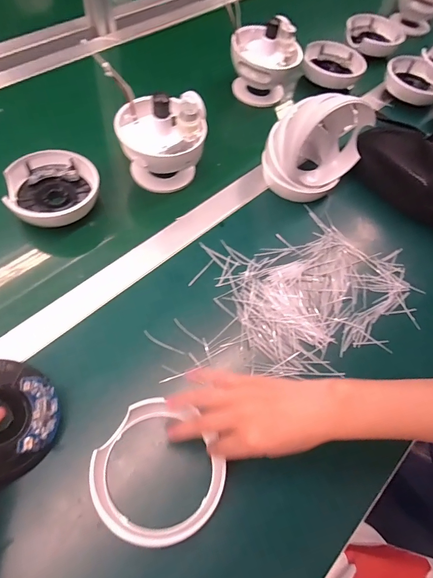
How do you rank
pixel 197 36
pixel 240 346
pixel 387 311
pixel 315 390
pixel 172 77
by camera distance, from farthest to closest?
pixel 172 77 → pixel 197 36 → pixel 387 311 → pixel 240 346 → pixel 315 390

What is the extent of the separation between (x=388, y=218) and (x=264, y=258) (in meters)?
0.237

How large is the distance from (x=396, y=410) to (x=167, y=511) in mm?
222

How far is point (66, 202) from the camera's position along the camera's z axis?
1.570ft

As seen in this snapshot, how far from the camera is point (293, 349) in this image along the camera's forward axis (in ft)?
1.337

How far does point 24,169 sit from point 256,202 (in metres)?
0.326

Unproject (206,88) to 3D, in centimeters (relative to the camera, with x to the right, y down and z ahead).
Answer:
(-2.0, -38.8, 71.0)

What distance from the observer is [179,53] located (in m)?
0.710

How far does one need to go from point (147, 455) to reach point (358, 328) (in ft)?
0.939

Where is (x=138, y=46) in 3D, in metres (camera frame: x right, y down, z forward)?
(-0.161, -0.495, 0.748)

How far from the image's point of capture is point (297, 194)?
0.525 meters

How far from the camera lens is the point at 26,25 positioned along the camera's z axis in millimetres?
1313

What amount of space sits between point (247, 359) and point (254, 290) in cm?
9.3

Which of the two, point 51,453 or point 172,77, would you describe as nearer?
point 51,453

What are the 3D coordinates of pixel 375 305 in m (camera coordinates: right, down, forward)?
(0.204, 0.023, 0.458)

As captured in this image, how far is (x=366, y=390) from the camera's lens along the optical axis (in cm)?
29.7

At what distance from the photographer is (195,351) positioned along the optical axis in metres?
0.390

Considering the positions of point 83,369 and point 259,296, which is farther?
point 259,296

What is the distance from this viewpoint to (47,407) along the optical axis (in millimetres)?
317

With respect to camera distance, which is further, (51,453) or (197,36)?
(197,36)

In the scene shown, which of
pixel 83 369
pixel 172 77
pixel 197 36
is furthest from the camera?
pixel 172 77

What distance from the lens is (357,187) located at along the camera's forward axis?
58.3 cm

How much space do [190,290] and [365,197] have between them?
1.126 feet
